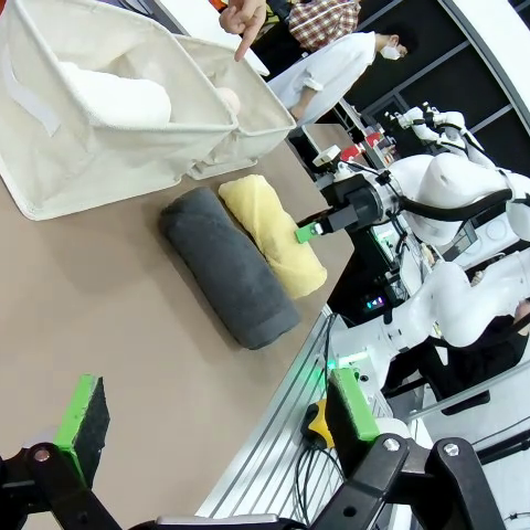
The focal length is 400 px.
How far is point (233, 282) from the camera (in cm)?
46.7
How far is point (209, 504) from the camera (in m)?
0.53
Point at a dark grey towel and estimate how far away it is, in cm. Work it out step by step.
Location: (240, 286)
Opposite edges: (180, 196), (275, 338)
Span in the image = sqrt((275 - 180)^2 + (338 - 196)^2) = 171 px
True span ≈ 20.5 cm
Distance from the camera = focal length * true span / span in the image = 400 * 20.5 / 171 = 48.0 cm
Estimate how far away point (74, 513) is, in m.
0.07
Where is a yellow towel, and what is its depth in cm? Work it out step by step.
Location: (250, 198)
Opposite edges: (238, 180), (312, 290)
Span in the image = sqrt((312 - 238)^2 + (290 - 180)^2) = 133 px
True span ≈ 21.2 cm
Distance from the camera = focal length * true span / span in the image = 400 * 21.2 / 133 = 63.8 cm
